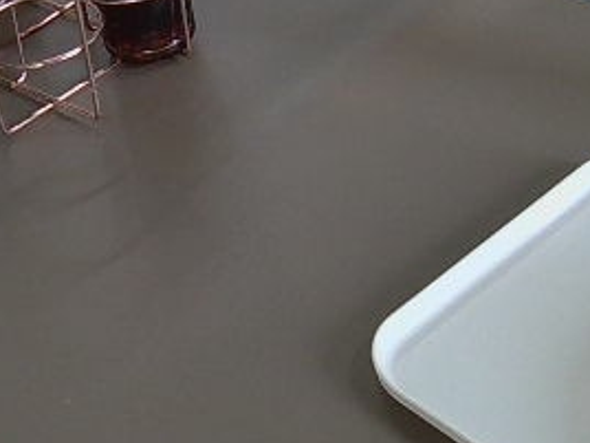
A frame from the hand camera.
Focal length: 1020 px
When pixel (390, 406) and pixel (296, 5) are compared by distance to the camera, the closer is pixel (390, 406).
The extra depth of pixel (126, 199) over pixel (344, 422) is 13 cm.
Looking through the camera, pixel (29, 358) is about 51 cm away.
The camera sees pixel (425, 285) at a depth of 54 cm.
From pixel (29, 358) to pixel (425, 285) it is 21 cm.
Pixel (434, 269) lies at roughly 54 cm from the camera.
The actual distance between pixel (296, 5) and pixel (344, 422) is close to 37 cm.
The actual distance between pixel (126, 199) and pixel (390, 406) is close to 21 cm.
